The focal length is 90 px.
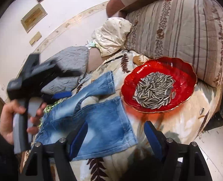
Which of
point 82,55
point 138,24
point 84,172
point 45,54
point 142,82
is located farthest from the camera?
point 45,54

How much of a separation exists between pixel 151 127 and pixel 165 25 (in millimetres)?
362

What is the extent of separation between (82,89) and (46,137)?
0.322m

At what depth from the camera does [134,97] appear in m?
0.257

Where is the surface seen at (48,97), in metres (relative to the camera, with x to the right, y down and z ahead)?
(-0.173, 0.016, 0.211)

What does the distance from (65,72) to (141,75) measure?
0.233m

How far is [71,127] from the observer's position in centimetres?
28.9

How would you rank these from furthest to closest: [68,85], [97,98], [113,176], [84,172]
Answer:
[68,85]
[97,98]
[84,172]
[113,176]

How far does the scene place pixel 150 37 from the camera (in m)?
0.354

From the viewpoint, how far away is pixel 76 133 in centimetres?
8.2

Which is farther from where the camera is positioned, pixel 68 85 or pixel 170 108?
pixel 68 85

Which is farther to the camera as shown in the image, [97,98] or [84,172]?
[97,98]

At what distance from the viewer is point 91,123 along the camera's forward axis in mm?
242

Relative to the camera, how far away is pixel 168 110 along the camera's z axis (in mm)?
159

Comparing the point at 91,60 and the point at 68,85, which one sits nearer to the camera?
the point at 68,85

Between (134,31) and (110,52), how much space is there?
0.268 meters

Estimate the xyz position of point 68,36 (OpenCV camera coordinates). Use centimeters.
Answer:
(-46.7, -59.8, 80.6)

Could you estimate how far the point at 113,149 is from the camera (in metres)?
0.173

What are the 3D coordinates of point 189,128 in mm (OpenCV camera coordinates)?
(161, 75, 129)

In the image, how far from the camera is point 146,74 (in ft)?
0.967

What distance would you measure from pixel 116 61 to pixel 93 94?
0.309 meters

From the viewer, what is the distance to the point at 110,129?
0.674ft

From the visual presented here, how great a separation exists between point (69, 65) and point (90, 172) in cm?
63.9
